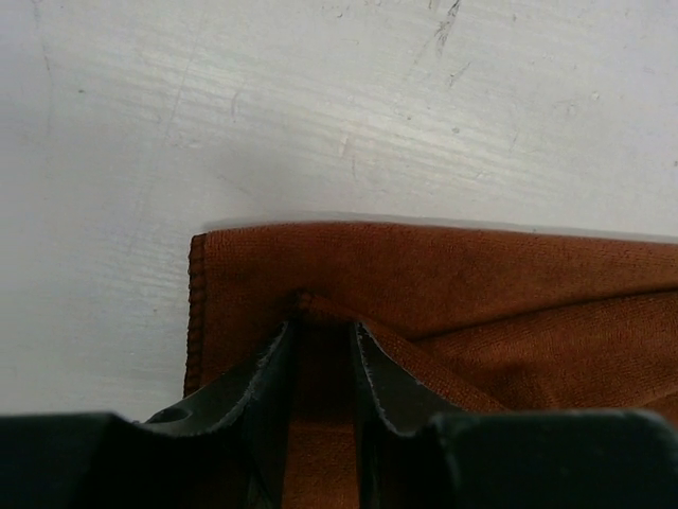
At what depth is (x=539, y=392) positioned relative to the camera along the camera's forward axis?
17.5 cm

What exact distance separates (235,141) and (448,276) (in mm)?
91

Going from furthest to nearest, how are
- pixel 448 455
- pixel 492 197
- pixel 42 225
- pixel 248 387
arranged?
pixel 492 197, pixel 42 225, pixel 248 387, pixel 448 455

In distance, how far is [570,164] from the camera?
0.158 meters

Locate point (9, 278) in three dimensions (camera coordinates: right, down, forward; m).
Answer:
(-0.112, 0.007, 0.135)

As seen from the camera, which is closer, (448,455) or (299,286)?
(448,455)

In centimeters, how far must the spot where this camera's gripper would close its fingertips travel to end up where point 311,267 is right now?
2.1

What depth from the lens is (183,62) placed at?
128 mm

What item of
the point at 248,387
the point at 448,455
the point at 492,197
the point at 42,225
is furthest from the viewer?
the point at 492,197

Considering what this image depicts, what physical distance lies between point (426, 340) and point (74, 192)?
134 millimetres

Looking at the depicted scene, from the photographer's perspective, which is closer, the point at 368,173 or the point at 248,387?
the point at 248,387

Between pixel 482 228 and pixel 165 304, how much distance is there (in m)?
0.120

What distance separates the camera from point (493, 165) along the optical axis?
0.503 feet

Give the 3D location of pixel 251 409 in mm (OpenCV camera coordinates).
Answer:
(-18, 28, 76)

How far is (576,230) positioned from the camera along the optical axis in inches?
6.53

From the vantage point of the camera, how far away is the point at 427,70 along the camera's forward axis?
0.141 m

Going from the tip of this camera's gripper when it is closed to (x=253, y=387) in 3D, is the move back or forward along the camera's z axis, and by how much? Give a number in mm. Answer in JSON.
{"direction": "back", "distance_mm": 61}

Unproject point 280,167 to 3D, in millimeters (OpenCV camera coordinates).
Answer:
(-22, -31, 141)

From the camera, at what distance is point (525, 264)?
16.2cm

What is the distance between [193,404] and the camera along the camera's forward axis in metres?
0.077

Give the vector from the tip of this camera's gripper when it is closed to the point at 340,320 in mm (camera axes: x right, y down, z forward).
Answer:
(6, -1, 4)

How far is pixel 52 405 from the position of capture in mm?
148

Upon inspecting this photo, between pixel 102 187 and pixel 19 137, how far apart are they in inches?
1.05

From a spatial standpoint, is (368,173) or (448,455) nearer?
(448,455)

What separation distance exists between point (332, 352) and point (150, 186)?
0.085 m

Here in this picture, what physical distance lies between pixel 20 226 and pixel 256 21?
0.100 metres

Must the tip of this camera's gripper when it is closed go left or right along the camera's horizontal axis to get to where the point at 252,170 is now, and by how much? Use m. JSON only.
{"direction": "left", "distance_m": 0.023}
